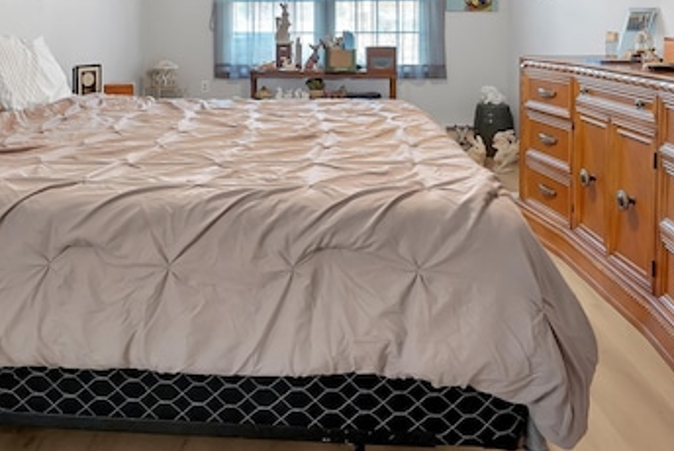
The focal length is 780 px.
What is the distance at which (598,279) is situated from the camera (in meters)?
3.35

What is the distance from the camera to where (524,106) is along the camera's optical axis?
4.21 metres

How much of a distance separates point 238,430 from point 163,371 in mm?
226

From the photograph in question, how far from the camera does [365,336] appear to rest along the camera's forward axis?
66.8 inches

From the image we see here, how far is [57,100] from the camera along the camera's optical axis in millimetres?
3545

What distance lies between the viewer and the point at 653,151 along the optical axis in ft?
9.26

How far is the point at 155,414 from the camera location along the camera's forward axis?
179 centimetres

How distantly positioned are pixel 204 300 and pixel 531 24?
16.4 ft

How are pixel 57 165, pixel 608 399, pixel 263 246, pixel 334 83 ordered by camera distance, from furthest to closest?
pixel 334 83 → pixel 608 399 → pixel 57 165 → pixel 263 246

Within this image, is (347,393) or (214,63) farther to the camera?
(214,63)

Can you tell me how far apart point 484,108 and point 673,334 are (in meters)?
3.87

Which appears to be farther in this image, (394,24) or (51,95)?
(394,24)

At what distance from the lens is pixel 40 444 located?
6.62 ft

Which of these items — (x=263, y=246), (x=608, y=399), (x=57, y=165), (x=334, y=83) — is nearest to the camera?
(x=263, y=246)

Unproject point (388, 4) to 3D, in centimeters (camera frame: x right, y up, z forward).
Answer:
(43, 183, 646)

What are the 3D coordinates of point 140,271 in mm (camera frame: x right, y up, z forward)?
(-436, -102, 1704)

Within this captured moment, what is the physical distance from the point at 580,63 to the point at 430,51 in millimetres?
3124

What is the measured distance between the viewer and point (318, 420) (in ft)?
5.84

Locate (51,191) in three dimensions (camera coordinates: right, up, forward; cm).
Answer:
(-66, 8, 176)

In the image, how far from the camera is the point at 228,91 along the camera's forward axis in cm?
654

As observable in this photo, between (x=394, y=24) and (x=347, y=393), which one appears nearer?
(x=347, y=393)

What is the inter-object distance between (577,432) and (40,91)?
2724mm

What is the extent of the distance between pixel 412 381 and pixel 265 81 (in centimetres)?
504
